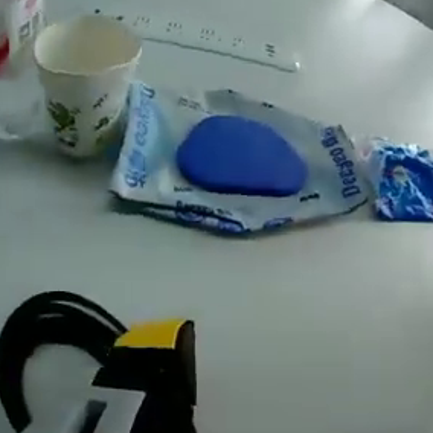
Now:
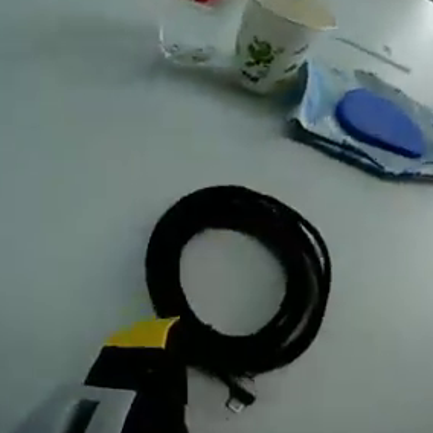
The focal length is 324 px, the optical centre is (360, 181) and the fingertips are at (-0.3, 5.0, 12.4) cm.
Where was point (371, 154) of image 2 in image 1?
[221, 209]
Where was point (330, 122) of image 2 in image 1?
[163, 178]
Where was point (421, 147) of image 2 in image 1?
[299, 178]
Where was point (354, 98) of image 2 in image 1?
[202, 133]
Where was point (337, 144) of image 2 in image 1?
[171, 207]
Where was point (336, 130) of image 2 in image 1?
[170, 188]
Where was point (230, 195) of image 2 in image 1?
[40, 310]
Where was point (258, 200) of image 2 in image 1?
[74, 304]
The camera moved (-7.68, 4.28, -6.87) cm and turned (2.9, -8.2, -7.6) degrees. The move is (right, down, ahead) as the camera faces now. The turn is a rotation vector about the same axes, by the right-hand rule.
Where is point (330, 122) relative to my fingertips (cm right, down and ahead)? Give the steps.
Same point in image 1: (163, 178)
Lens distortion: too large to triangulate
Depth ≈ 27.8 cm
Right of the camera = (x - centre x) · depth / focal length = (330 - 360) · 27.8 / 324 = -2.6 cm
Down from the camera = (y - centre y) · depth / focal length = (122 - 181) · 27.8 / 324 = -5.1 cm
Offset = (right, down, depth) - fingertips = (-2.6, -5.1, 27.8) - (-0.3, 5.0, 12.4) = (-2.3, -10.1, 15.4) cm
Between the fingers? no
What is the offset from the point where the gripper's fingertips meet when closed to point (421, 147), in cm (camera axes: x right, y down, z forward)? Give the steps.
Same point in image 1: (299, 178)
Lens distortion: small
With the camera's turn undone = (299, 178) rotated by (-2.9, 8.2, 7.6) degrees = (346, 189)
Disparity in x = 346 - 421 = -75 px
Pixels from centre = 346 - 360 = -14 px
Depth = (focal length · move right - pixels from centre · move ahead) / disparity = (324 · (-7.68) - (-14) · (-6.87)) / (-75) = (-2488.32 - 96.18) / (-75) = -2584.5 / (-75) = 34.5 cm
Right of the camera = (x - centre x) · depth / focal length = (421 - 360) · 34.5 / 324 = 6.5 cm
Down from the camera = (y - centre y) · depth / focal length = (147 - 181) · 34.5 / 324 = -3.6 cm
Offset = (right, down, depth) - fingertips = (6.5, -3.6, 34.5) - (-0.3, 5.0, 12.4) = (6.8, -8.6, 22.1) cm
Between the fingers? no
